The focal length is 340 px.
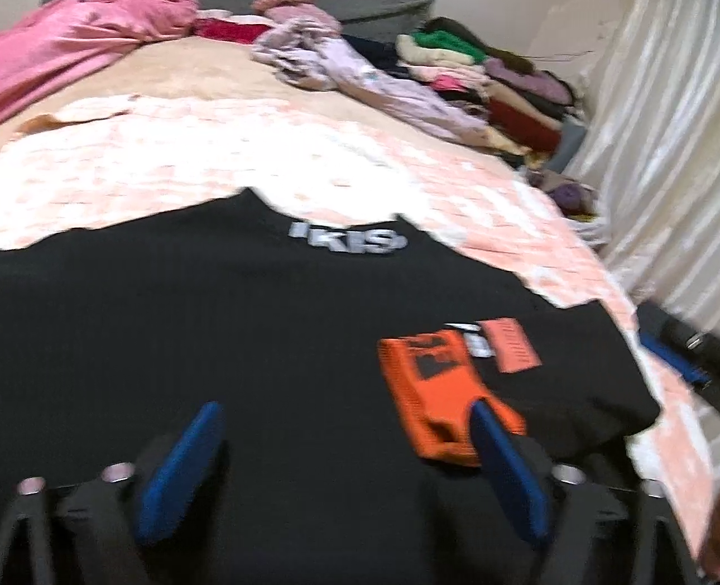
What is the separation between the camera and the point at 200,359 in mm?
137

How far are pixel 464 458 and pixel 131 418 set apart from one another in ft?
0.488

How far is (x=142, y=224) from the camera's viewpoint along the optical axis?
172 mm

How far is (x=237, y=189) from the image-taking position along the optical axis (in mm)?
265

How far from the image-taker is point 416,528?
12.0 cm

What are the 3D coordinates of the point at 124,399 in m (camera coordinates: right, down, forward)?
(-0.094, 0.042, 0.109)

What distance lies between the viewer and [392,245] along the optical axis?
0.257 metres

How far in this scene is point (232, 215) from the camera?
0.663ft

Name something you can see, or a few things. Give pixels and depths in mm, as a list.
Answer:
- salmon-pink rectangular label (512, 343): 235 mm

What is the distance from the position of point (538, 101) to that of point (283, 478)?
6.542 ft

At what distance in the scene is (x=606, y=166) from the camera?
1.425 metres

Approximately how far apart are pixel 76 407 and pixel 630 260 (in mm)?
1724

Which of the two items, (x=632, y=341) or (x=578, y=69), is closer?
(x=632, y=341)

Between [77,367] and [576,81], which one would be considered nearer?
[77,367]

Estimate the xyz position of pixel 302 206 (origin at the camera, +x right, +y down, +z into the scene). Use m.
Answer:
(-0.048, -0.073, 0.281)

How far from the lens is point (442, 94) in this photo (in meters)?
1.376

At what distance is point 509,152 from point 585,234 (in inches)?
22.05
